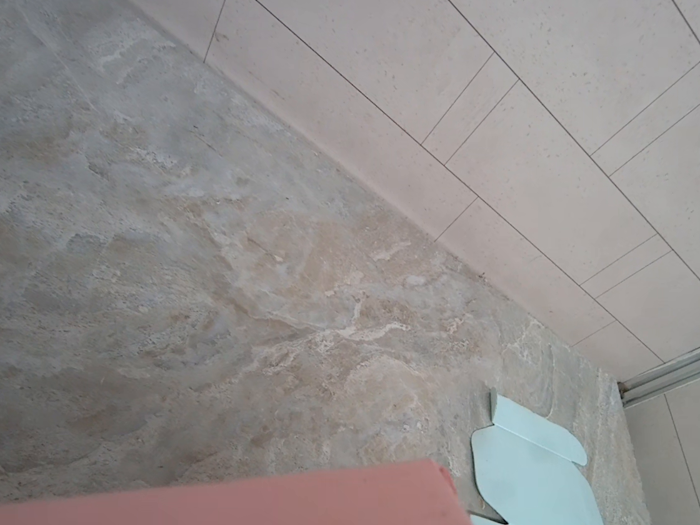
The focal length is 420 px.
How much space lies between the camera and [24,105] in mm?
359

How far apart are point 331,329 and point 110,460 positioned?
187 mm

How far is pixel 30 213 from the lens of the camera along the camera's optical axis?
314 mm

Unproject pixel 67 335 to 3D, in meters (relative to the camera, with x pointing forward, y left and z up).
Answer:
(0.280, 0.166, -0.043)

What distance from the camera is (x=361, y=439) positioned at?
1.109 ft

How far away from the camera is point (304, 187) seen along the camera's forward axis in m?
0.478

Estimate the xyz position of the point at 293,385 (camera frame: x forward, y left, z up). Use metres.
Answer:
(0.335, 0.043, -0.093)

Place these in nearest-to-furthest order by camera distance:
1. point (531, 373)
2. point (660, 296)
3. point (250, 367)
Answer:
point (250, 367)
point (531, 373)
point (660, 296)

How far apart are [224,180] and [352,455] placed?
0.844 feet

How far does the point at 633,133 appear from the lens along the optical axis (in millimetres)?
462

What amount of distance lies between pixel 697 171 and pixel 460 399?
383 millimetres

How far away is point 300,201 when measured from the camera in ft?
1.517

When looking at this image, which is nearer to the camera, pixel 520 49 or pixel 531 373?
pixel 520 49

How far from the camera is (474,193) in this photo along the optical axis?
55.1cm

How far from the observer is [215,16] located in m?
0.502

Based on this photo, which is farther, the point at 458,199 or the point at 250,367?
the point at 458,199

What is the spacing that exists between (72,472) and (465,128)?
0.464 metres

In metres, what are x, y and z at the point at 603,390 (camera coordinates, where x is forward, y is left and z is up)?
(0.614, -0.413, -0.195)

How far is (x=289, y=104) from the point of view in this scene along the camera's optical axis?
538 millimetres

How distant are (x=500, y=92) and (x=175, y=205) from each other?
1.137 feet

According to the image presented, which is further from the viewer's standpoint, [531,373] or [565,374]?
[565,374]

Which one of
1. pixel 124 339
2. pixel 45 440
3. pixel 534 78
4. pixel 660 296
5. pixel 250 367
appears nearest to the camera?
pixel 45 440

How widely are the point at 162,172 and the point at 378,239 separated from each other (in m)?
0.219
